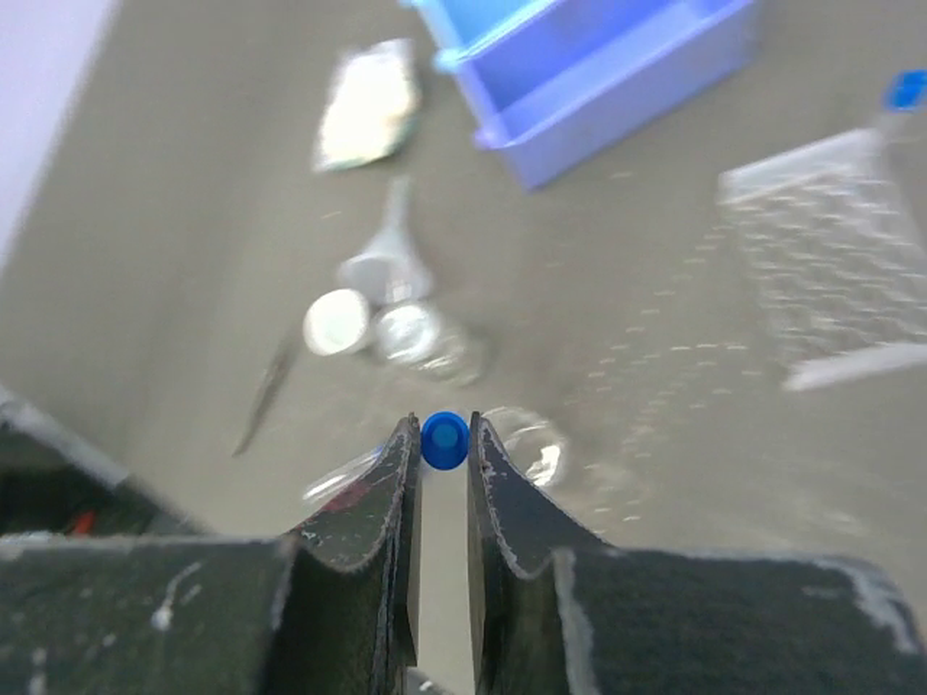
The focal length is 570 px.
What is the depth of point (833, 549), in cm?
31.6
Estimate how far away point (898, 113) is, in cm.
34.3
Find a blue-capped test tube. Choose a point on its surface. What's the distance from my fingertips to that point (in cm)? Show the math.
Where the fingertips would meet: at (449, 429), depth ~ 14.9 cm
Blue-capped test tube: at (445, 439), depth ~ 13.0 cm
Forward = object depth - fingertip depth = 13.0 - 14.9 = -1.9 cm
Right of the fingertips ~ 0.0 cm
Down from the fingertips ~ 0.0 cm
Distance = sqrt(forward**2 + right**2 + down**2) = sqrt((-1.9)**2 + 0.0**2 + 0.0**2) = 1.9 cm
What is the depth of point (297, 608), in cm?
3.3
